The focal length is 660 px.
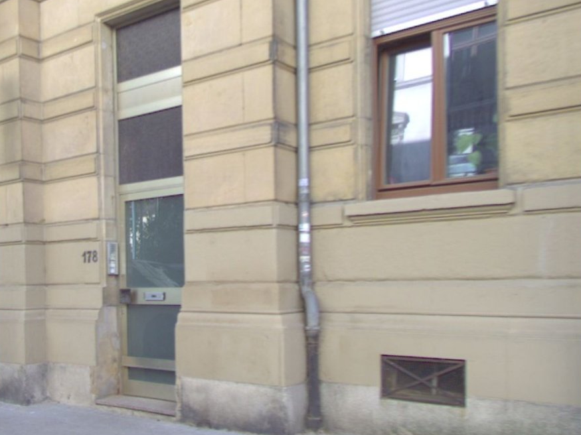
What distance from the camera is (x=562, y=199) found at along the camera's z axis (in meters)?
5.08

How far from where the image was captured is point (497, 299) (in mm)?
5211

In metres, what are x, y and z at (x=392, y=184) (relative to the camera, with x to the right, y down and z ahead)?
(0.85, -0.27, 6.13)

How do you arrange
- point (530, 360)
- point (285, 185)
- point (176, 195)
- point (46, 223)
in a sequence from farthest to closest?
point (46, 223) → point (176, 195) → point (285, 185) → point (530, 360)

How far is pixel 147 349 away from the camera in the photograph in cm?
655

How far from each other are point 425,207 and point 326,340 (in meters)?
1.31

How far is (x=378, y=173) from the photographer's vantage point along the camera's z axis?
5975mm

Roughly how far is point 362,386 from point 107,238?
2.96 m

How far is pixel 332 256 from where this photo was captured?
19.3 feet

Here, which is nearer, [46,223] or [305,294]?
[305,294]

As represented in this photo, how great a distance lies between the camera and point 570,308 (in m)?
5.00

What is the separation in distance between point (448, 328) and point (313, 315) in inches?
42.0

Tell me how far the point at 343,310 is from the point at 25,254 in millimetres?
3474

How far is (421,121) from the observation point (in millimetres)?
5973

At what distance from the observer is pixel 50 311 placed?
22.7 feet

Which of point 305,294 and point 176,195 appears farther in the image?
point 176,195

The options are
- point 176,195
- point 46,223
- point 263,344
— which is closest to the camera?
point 263,344

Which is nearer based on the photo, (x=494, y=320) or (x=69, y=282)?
(x=494, y=320)

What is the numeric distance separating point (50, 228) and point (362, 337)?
11.9ft

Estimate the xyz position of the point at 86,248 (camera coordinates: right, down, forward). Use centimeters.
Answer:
(-213, 29, 674)

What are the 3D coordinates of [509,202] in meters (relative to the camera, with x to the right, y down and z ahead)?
(1.50, -0.08, 5.17)

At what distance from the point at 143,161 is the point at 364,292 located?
2.65 meters

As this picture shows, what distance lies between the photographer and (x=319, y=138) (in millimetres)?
6040
